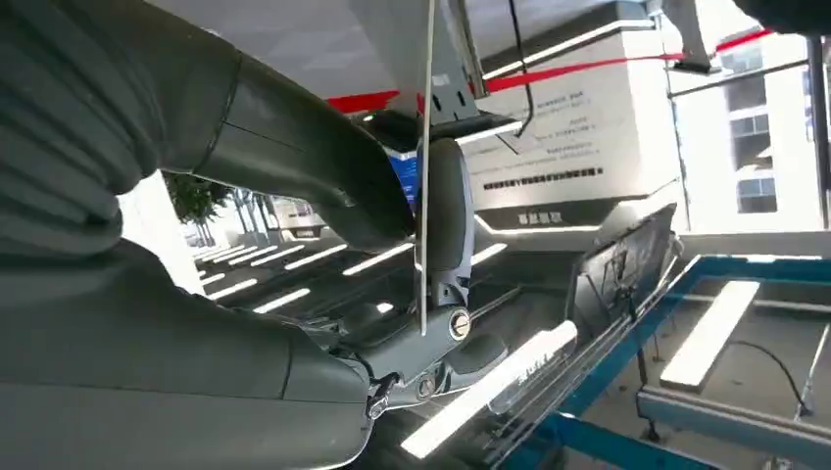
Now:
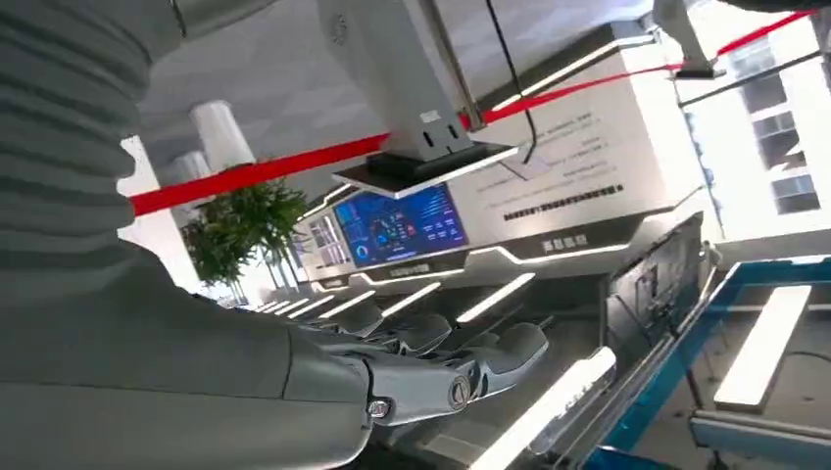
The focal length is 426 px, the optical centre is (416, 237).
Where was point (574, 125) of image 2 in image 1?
[565, 103]
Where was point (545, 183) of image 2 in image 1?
[528, 157]
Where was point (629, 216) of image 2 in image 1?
[605, 200]
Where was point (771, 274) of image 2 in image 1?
[726, 269]
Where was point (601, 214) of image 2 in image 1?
[578, 194]
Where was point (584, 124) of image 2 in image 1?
[574, 103]
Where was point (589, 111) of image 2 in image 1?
[581, 90]
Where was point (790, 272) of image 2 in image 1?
[743, 269]
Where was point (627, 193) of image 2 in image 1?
[606, 176]
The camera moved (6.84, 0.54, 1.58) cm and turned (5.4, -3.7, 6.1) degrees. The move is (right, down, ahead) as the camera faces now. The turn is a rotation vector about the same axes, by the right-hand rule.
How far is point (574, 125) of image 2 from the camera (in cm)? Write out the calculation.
Same point in image 1: (565, 103)
Lens distortion: small
Corrected for the turn = (565, 103) rotated by (-5.4, 3.7, -6.1) degrees = (579, 127)
Shift in x = 579 − 574 = 5 px, too small to triangulate
Depth by eye ≈ 544.8 cm
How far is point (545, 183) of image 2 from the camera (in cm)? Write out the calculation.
Same point in image 1: (528, 157)
Lens distortion: small
Corrected for the turn = (528, 157) rotated by (-5.4, 3.7, -6.1) degrees = (549, 184)
Shift in x = 549 − 545 = 4 px, too small to triangulate
Depth by eye ≈ 599.0 cm
